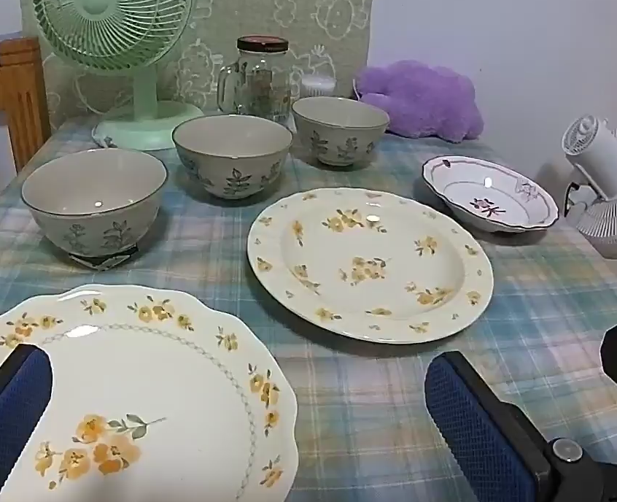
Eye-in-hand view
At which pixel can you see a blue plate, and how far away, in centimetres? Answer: I can't find the blue plate in this picture.
Let me know the depth of the scalloped plate seen at 152,440. Tell me briefly. Answer: Approximately 22.5 centimeters.
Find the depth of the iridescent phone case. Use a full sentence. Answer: No iridescent phone case in view, so I can't say.
How far apart are the purple plush seen at 422,97 and the spot at pixel 524,452 in real space, point to point? Tell me briefly. Answer: It's about 66.7 centimeters.
Tell me the distance from the viewpoint to the green fan. Tell me briefly. Answer: 40.3 centimeters from the camera.
